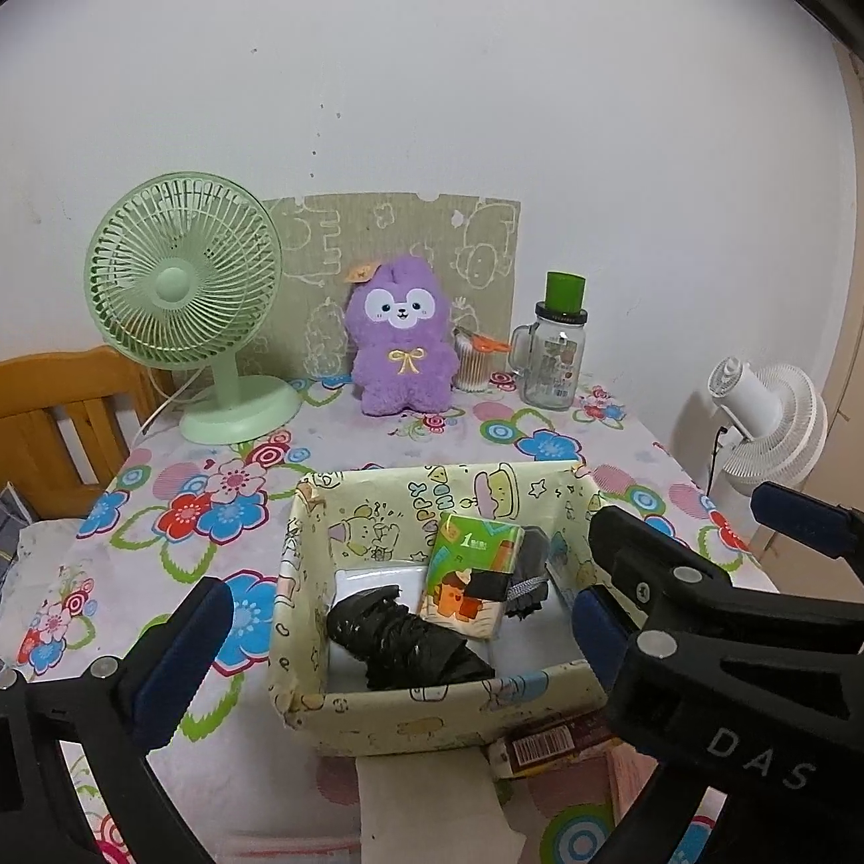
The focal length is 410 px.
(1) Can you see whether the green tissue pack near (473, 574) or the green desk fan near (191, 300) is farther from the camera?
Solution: the green desk fan
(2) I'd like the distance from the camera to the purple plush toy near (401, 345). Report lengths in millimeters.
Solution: about 492 millimeters
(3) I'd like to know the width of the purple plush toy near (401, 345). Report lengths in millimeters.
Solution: about 135 millimeters
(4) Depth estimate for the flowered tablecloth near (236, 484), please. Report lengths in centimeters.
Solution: about 40.8 centimeters
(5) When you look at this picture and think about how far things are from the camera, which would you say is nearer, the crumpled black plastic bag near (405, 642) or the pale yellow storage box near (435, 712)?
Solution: the pale yellow storage box
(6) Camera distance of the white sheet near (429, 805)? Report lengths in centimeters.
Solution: about 14.9 centimeters
